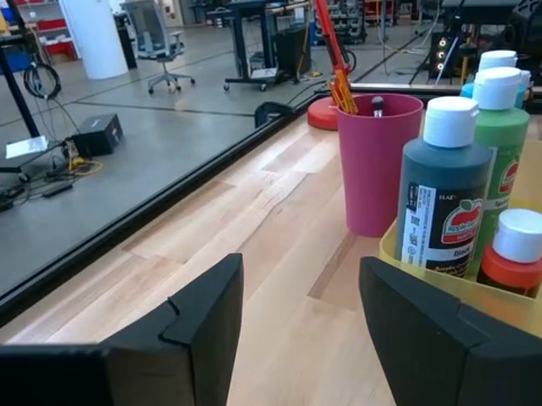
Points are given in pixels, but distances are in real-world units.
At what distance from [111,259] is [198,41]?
5677 mm

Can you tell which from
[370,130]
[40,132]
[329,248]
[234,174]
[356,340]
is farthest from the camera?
[40,132]

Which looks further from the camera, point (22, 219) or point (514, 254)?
point (22, 219)

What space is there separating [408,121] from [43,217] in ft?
7.267

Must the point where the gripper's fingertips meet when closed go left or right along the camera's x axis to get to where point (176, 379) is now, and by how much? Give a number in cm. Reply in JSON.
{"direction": "left", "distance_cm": 2.3}

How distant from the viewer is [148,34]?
11.378 ft

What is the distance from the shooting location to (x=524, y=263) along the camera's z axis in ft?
0.692

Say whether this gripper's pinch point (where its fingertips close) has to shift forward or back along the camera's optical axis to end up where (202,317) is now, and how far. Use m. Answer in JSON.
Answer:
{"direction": "back", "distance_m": 0.042}

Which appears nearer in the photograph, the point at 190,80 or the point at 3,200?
the point at 3,200

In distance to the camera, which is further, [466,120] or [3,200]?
[3,200]

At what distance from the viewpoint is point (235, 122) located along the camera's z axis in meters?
2.810

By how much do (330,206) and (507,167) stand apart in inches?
7.71

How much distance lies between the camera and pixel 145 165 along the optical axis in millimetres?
2388

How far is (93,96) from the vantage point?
404.4 cm

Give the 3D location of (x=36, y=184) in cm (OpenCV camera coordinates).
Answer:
(-156.6, -12.4, 242.0)

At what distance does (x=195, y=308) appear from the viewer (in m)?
0.071

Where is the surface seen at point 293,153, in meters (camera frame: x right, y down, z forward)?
(0.034, -0.075, 0.561)

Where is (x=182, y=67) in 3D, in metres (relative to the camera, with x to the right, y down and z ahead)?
(-1.123, -1.724, 4.637)

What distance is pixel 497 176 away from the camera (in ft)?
0.876

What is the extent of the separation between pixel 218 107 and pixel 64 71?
10.482ft

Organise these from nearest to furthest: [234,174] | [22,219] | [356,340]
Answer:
[356,340] < [234,174] < [22,219]

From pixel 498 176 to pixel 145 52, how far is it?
3827 mm

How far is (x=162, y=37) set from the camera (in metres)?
3.482

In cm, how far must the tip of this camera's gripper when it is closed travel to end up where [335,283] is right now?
22.1

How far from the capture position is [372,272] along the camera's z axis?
9.5cm

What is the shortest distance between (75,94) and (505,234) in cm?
480.6

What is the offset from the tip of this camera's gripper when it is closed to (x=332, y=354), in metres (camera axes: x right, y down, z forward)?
(0.034, 0.086, 0.146)
